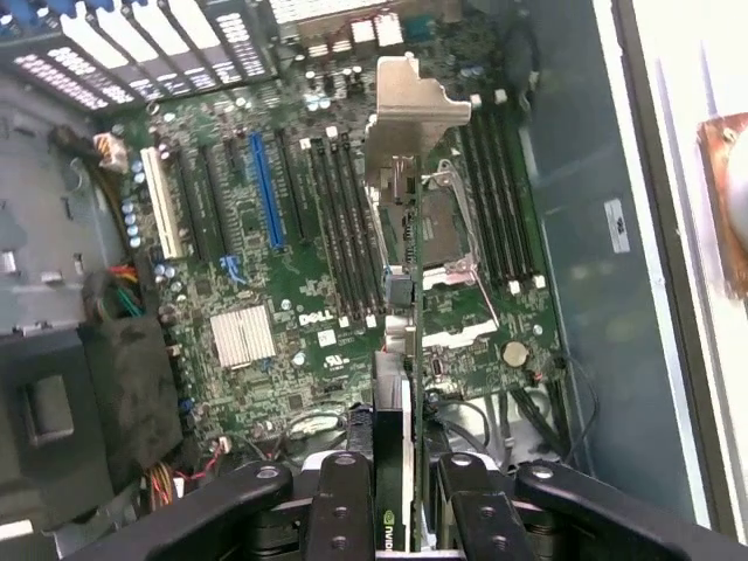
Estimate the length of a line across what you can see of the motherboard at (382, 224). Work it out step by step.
True size ≈ 31.3 cm
Opposite edges: (140, 280), (530, 190)
Size in the image = √((530 − 140)² + (280 − 190)²) = 400 px
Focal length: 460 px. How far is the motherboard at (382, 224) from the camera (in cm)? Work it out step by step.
Depth = focal length × true size / size in the image = 460 × 31.3 / 400 = 36.0 cm
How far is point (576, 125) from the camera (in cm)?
27.9
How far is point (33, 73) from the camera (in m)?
0.284
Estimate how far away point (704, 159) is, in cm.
39.6
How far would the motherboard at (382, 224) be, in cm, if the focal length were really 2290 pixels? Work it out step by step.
Depth = focal length × true size / size in the image = 2290 × 31.3 / 400 = 179.2 cm
